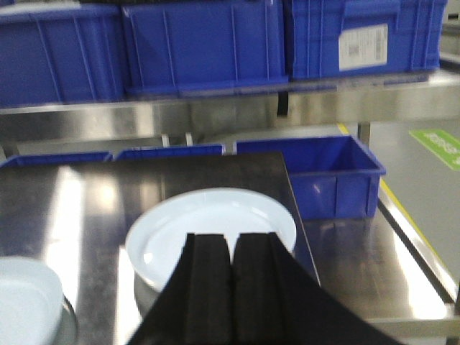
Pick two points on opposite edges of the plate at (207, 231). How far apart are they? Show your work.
True size ~ 18.0 cm
Opposite edges: (128, 255), (285, 208)
Apparent size = sqrt((285 - 128)**2 + (255 - 208)**2) = 164 px
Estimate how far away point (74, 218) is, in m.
0.480
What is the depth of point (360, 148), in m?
1.102
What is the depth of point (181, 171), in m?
0.590
